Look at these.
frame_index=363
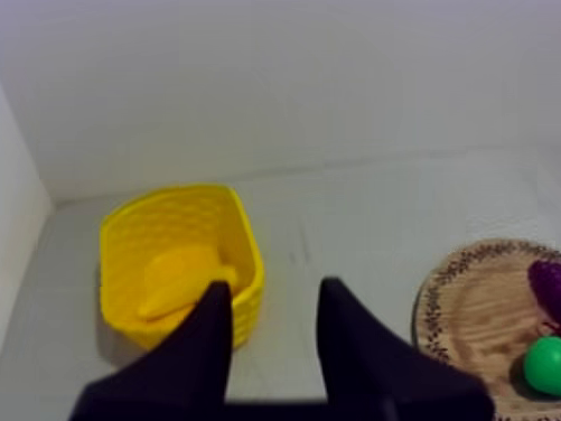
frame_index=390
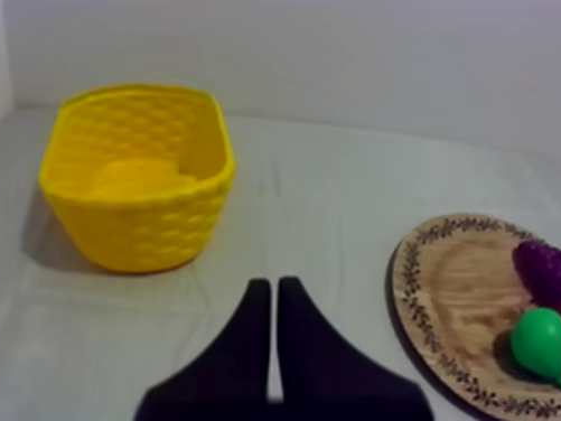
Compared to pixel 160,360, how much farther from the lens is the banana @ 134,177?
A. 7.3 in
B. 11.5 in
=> A
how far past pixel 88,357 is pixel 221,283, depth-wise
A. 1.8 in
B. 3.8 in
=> B
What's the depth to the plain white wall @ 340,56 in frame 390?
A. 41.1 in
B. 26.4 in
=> B
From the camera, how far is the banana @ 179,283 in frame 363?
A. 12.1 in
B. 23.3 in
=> B
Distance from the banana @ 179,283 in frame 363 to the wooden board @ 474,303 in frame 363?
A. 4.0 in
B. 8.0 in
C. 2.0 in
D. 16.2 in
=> D
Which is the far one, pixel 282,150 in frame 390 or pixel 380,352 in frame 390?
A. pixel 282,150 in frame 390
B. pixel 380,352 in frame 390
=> A
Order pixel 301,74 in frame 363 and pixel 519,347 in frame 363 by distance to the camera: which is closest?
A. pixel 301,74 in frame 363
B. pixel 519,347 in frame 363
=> B
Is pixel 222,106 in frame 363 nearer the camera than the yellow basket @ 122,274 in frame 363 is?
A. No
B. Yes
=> A
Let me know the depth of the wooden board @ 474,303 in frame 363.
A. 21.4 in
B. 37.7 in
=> A
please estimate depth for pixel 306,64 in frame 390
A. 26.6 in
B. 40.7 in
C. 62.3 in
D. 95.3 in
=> A
